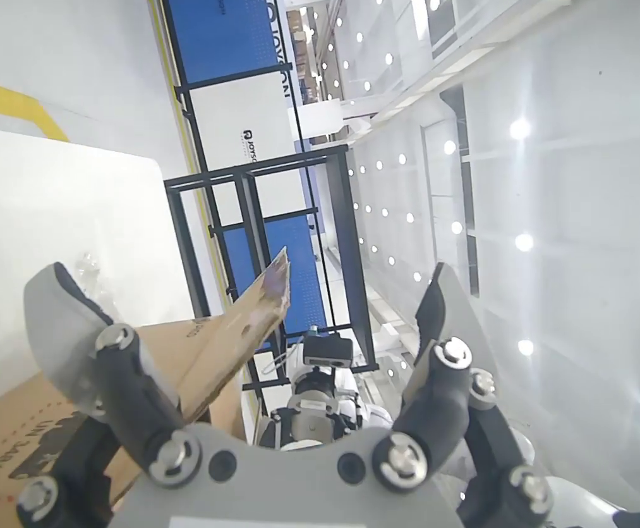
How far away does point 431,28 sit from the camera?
15.306ft

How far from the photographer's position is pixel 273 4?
257.2cm

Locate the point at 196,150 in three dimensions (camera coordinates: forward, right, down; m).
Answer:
(2.821, -1.214, -1.113)

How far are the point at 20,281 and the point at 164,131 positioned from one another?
243.0 cm

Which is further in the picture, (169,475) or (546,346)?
(546,346)

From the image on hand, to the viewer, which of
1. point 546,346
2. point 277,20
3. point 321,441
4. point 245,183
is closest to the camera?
point 321,441

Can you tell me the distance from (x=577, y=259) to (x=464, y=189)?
1930mm

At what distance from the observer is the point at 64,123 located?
1.147 meters

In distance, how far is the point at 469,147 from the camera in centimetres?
510.1

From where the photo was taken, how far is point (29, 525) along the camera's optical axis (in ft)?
0.169

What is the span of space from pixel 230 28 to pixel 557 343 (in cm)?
566.1

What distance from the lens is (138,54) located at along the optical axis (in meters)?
1.934

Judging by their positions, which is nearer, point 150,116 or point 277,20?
point 150,116

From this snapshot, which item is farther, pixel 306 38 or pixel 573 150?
pixel 306 38

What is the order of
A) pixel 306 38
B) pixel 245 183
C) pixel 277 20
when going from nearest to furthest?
pixel 245 183, pixel 277 20, pixel 306 38

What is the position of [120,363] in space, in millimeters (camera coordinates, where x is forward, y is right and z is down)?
(69, -48, 24)

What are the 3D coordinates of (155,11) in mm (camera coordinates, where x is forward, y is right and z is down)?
(2355, -1435, -2231)

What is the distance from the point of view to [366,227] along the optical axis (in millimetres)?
7479

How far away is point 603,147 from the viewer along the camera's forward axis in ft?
11.727

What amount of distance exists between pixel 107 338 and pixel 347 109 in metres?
6.469

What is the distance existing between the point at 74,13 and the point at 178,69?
1.450 meters

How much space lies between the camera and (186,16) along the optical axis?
8.155ft

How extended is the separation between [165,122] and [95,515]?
2787 mm
